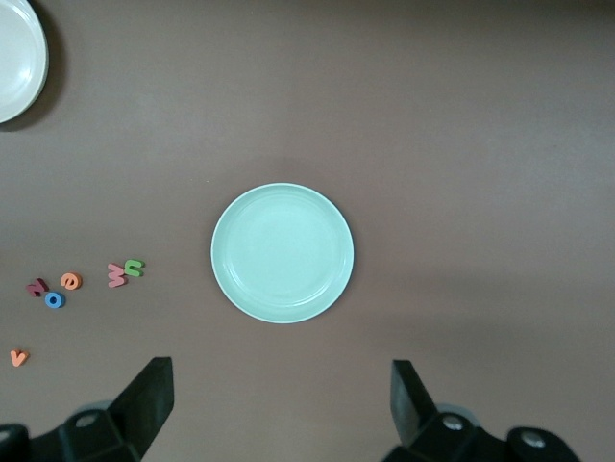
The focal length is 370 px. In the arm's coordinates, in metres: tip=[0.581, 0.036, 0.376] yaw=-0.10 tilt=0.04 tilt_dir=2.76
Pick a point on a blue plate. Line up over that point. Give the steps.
Blue plate: at (282, 250)
Spot straight below the gripper: (310, 246)
Error right in the picture ≈ -0.040 m
Error up in the picture ≈ -0.005 m
Picture right, in the arm's axes = (cos(yaw), sin(yaw)) = (cos(-0.10), sin(-0.10)) = (0.995, -0.100)
Picture up, in the arm's axes = (-sin(yaw), cos(yaw)) = (0.100, 0.995)
Move = error right · picture right + error up · picture up = -0.040 · (0.995, -0.100) + (-0.005) · (0.100, 0.995) = (-0.040, -0.001) m
Target = tip + move = (0.581, 0.036) + (-0.040, -0.001) = (0.541, 0.035) m
Distance to move = √((-0.040)² + (-0.001)²) = 0.040 m
Lined up already (within 0.02 m)? 0.040 ≥ 0.02, so no
